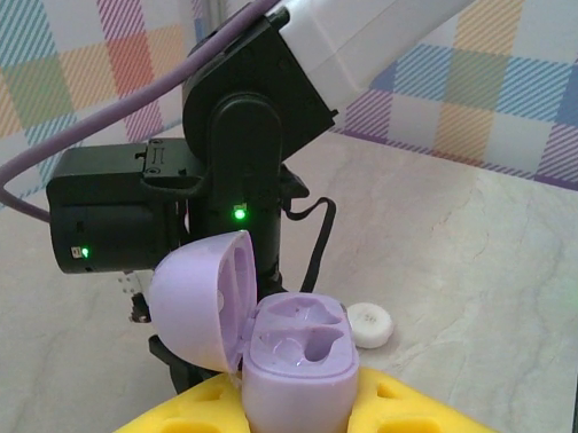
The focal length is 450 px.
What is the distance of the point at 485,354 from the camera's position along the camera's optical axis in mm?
409

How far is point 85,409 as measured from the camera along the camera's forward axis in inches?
14.27

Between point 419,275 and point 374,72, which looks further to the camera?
point 419,275

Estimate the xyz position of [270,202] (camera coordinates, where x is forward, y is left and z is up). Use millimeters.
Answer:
(237, 10, 7)

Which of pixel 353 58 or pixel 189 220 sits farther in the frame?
pixel 189 220

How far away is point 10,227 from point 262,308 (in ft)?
1.995

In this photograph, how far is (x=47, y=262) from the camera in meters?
0.522

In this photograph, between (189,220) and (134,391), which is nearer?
(189,220)

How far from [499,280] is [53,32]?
2.245ft

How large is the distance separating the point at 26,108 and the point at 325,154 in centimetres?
45.4

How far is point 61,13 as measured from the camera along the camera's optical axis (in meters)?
0.659

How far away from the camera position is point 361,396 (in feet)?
0.243

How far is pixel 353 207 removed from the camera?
2.043 ft

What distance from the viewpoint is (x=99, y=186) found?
9.13 inches

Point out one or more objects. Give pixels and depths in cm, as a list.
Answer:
- pale purple charging case (296,369): 7.0 cm

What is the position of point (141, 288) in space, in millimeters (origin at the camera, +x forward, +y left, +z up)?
(335, 110, -54)

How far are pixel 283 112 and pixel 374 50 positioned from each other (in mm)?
51

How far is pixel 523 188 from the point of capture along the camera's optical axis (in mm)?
671
